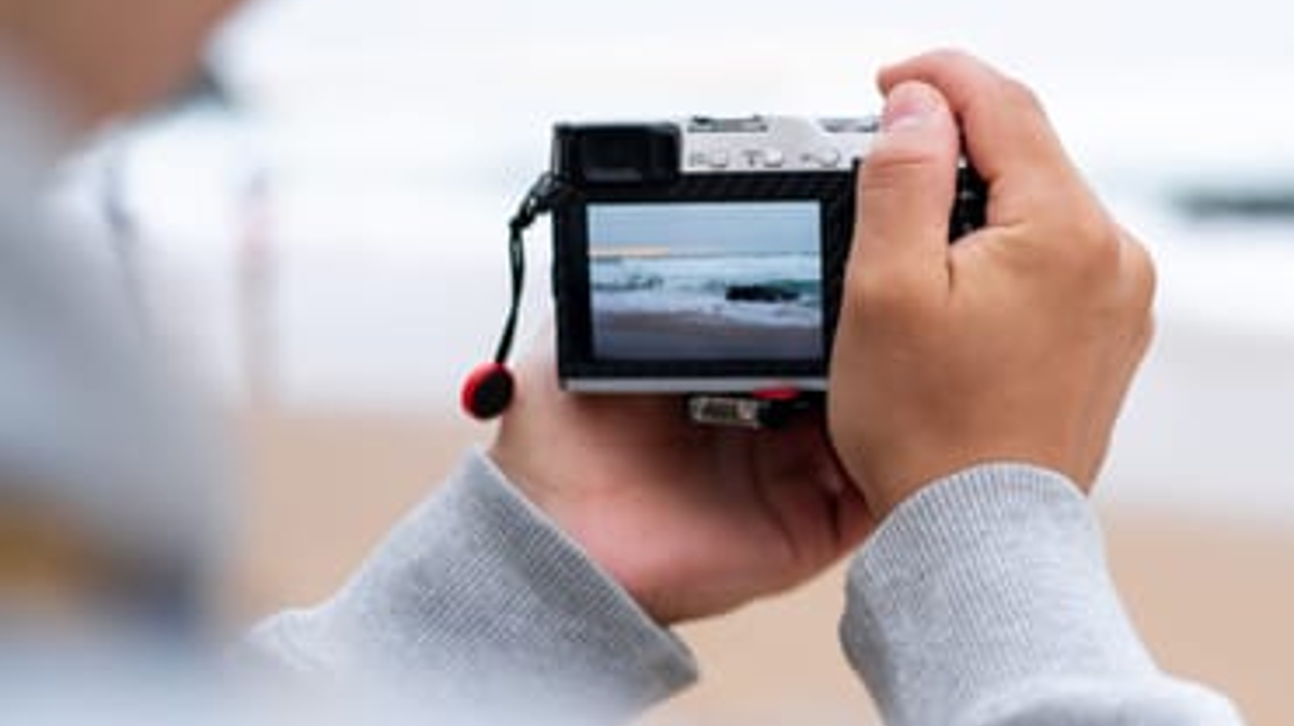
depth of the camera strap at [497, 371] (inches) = 37.2
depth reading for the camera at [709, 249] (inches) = 37.1
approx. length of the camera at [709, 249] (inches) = 4.5
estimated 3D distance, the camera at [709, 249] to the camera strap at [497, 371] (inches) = 2.6
